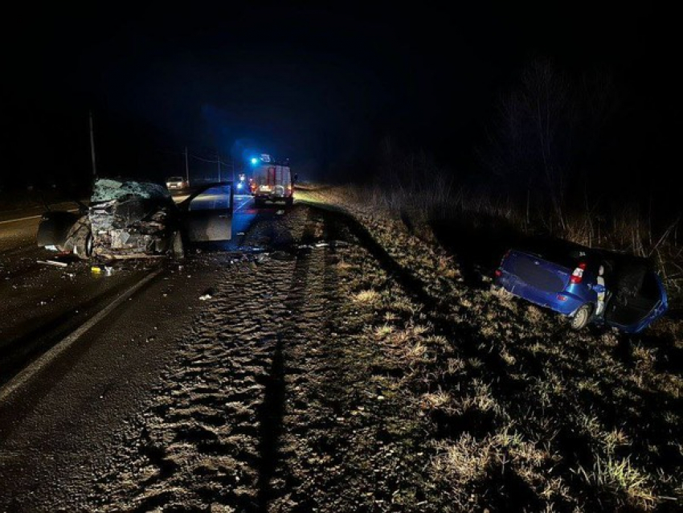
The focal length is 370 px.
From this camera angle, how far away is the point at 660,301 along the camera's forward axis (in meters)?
7.36

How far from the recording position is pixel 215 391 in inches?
147

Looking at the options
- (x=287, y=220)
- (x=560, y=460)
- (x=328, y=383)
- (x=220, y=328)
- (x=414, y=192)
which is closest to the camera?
(x=560, y=460)

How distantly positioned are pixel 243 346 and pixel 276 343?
417mm

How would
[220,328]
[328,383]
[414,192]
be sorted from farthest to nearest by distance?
[414,192] → [220,328] → [328,383]

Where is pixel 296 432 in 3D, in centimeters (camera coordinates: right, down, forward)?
(-39, 153, 321)

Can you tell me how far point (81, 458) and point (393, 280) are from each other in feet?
18.9

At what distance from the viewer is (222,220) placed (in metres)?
8.53

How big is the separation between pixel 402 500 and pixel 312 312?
3306 mm

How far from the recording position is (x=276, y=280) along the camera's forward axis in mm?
7176

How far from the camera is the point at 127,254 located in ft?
25.3

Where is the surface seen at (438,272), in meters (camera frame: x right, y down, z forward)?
(2.43, 0.41, 9.24)

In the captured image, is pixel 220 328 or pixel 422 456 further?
pixel 220 328

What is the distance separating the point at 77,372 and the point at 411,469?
11.8 feet

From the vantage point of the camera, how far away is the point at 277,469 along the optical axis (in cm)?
284

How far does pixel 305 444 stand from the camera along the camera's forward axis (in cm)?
308

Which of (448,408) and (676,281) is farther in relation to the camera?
(676,281)

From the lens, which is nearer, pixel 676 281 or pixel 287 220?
pixel 676 281

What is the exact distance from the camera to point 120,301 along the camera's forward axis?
5910mm

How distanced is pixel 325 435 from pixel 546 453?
1.88m

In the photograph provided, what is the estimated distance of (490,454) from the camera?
9.82ft

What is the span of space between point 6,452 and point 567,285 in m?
8.01

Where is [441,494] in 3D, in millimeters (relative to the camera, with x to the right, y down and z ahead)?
(731, 1740, 2693)
